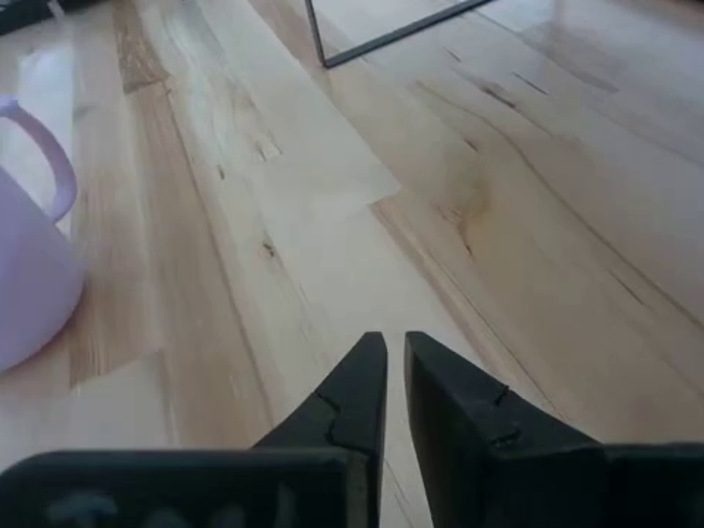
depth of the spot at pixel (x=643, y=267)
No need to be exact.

Roughly 0.18m.

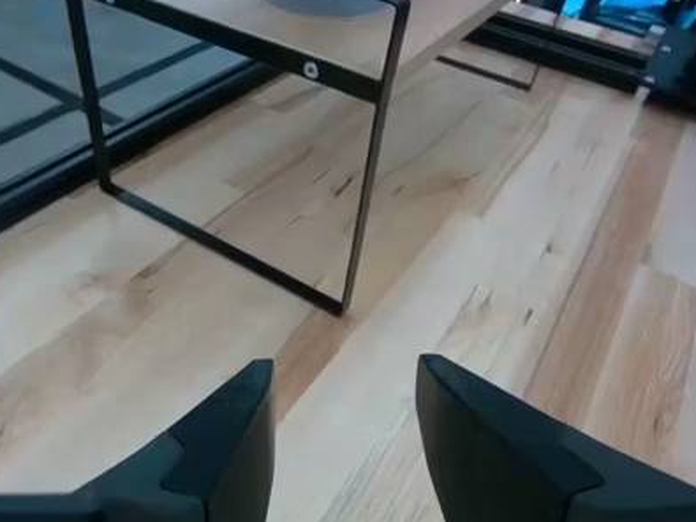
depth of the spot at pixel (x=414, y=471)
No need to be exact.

Roughly 0.28m.

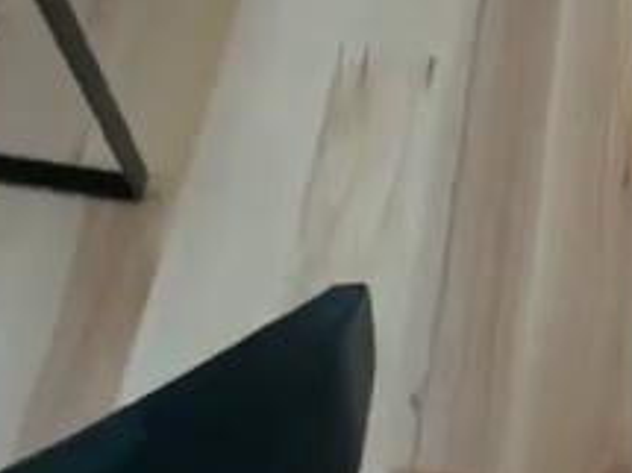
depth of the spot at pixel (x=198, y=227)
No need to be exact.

Roughly 0.36m.

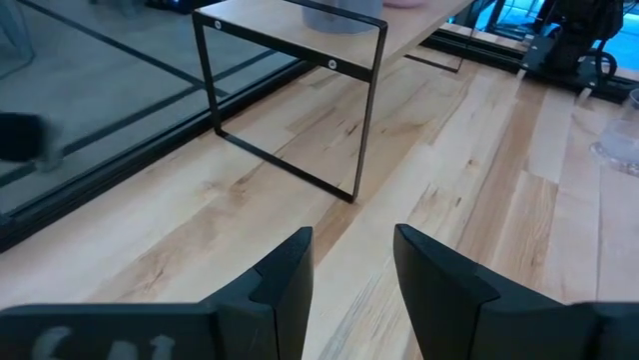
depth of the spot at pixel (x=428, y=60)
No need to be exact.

Roughly 0.63m.

